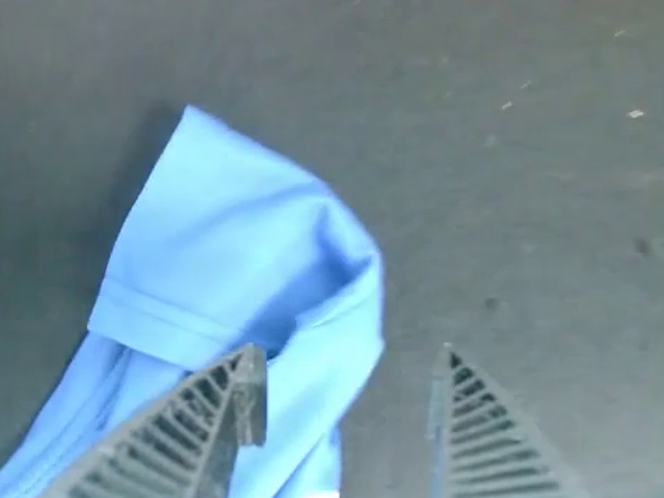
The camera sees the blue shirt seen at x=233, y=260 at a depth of 22 centimetres.
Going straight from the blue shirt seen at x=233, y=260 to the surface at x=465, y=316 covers 9 centimetres.
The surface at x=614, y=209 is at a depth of 26 centimetres.
